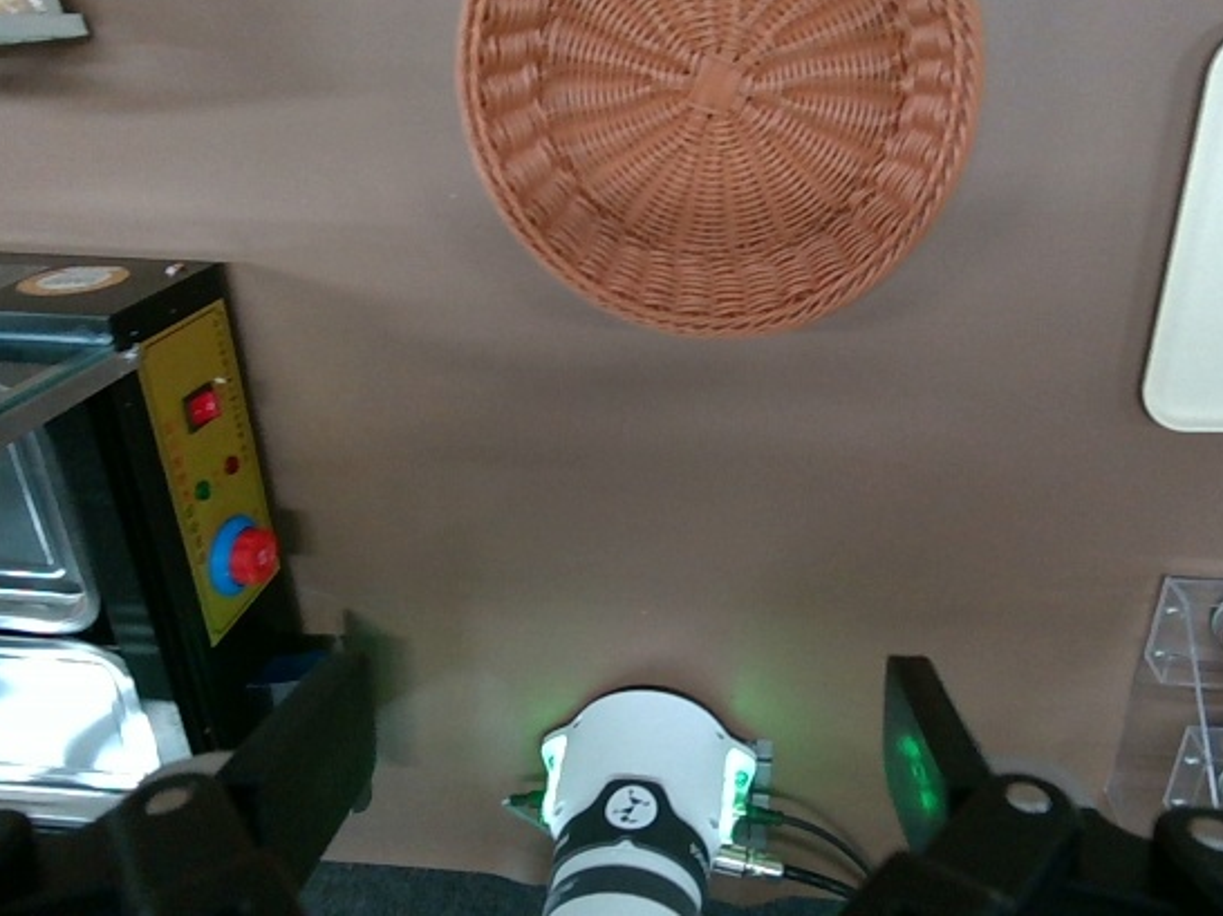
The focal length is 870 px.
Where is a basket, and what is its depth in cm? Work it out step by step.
Position in the image: (722, 41)
Opposite edges: (462, 88), (977, 88)
Span in the image = 977 - 462 = 515 px
Actual span: about 28.7 cm
Depth = focal length * actual span / span in the image = 870 * 28.7 / 515 = 48.5 cm
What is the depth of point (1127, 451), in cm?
61.6
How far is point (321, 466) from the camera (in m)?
0.675
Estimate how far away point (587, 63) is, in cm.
52.6
